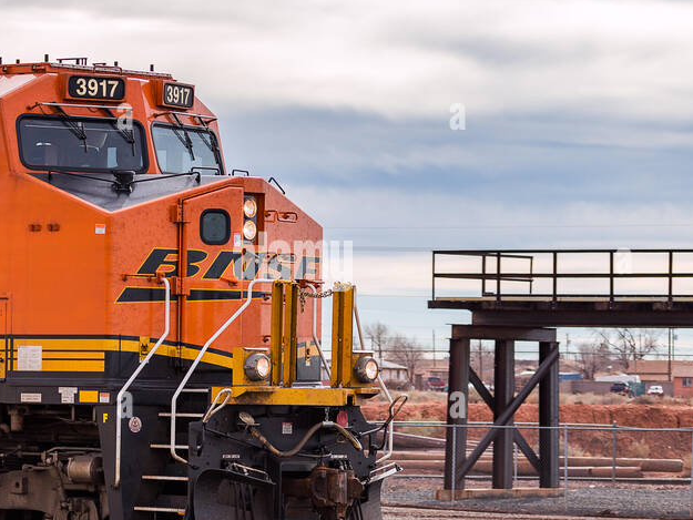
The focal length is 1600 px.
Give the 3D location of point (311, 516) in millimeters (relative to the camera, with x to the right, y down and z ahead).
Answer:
(-342, 2470, 15329)

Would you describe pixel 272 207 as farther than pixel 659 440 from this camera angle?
No

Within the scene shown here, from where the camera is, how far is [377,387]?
53.0 ft

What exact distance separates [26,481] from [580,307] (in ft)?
61.0

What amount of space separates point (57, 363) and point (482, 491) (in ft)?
65.7

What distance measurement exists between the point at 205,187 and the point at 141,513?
10.4ft

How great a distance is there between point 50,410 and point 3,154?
251 centimetres

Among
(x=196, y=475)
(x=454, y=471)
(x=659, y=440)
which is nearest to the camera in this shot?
(x=196, y=475)

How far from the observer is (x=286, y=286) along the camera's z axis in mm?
15536

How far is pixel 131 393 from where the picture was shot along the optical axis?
14.7 metres

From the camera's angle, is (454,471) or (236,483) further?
(454,471)

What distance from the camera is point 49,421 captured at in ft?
50.8

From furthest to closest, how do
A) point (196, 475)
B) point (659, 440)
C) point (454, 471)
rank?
point (659, 440) > point (454, 471) > point (196, 475)

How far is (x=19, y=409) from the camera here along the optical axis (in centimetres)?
1536

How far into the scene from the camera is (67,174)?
50.3ft

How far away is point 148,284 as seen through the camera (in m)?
15.1

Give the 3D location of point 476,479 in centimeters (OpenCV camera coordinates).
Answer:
(345, 583, 4241)

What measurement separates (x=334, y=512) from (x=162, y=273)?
2831 millimetres

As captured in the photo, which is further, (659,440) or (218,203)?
(659,440)

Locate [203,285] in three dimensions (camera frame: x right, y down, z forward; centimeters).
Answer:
(-138, 25, 1538)

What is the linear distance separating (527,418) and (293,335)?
51.8m

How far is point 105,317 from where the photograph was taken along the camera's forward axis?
586 inches

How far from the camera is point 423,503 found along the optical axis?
31.1 m
